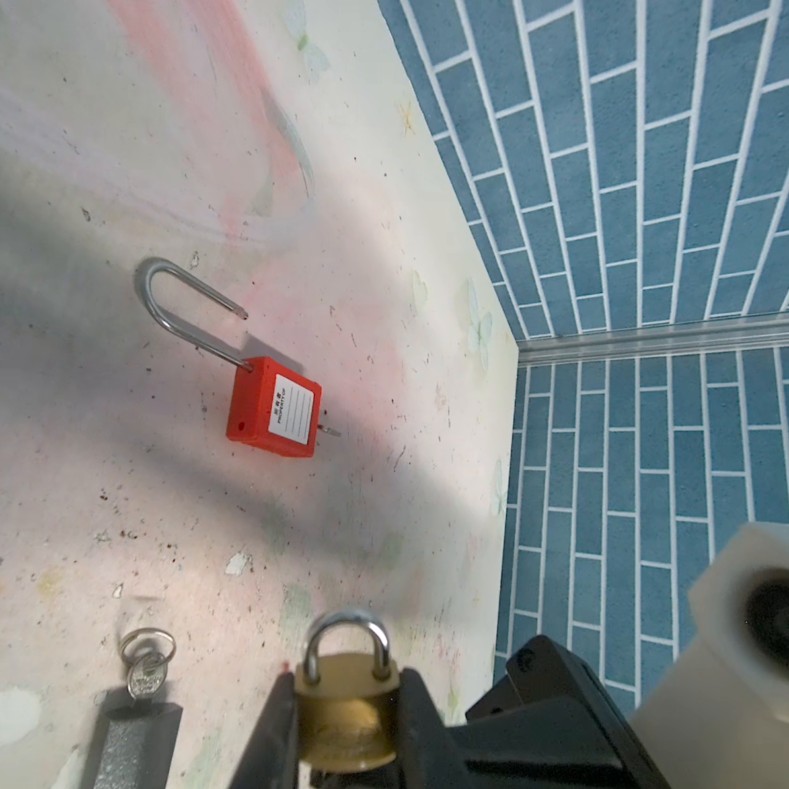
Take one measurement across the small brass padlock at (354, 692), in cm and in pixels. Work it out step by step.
True size: about 1.8 cm
Edge pixels: (296, 692), (393, 692)
Size in pixels = 393 - 296 = 97 px
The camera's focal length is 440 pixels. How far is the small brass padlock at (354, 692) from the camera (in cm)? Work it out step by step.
Distance from the camera = focal length * true size / size in pixels = 440 * 1.8 / 97 = 8.2 cm
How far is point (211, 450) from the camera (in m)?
0.210
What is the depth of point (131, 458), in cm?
17.8
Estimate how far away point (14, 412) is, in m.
0.144
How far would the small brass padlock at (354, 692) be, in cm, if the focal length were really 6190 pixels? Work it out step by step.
Distance from the camera = focal length * true size / size in pixels = 6190 * 1.8 / 97 = 114.9 cm
